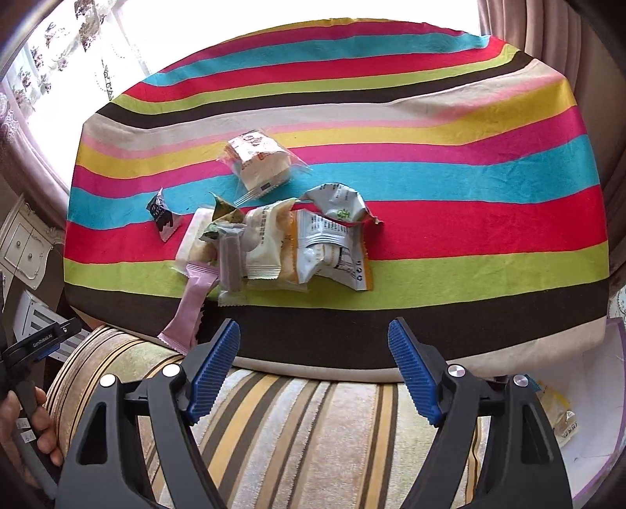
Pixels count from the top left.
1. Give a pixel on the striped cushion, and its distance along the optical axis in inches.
(x=313, y=431), 5 in
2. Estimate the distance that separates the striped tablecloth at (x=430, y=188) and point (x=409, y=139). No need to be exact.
Around 4 in.
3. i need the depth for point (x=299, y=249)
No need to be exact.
7 in or so.
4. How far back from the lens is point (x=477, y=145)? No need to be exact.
Roughly 10 in from the viewpoint.
